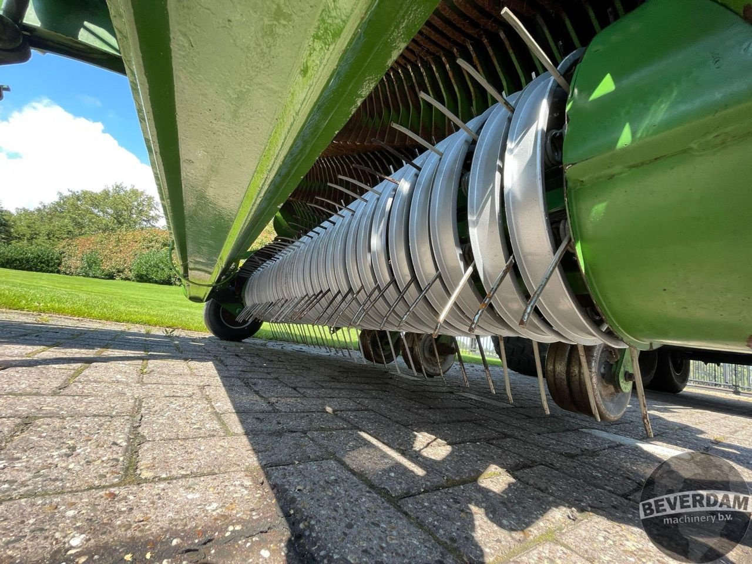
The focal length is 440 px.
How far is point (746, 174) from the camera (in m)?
0.452
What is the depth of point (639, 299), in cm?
53.0
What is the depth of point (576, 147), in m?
0.539
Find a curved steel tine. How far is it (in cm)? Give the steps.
Location: (544, 281)
Opposite edges: (520, 326), (570, 234)
Size in the image = sqrt((570 - 520)^2 + (326 - 234)^2) = 105 px
Actual size ≈ 13.8 cm
Depth = focal length * actual size / size in the image = 440 * 13.8 / 105 = 57.8 cm
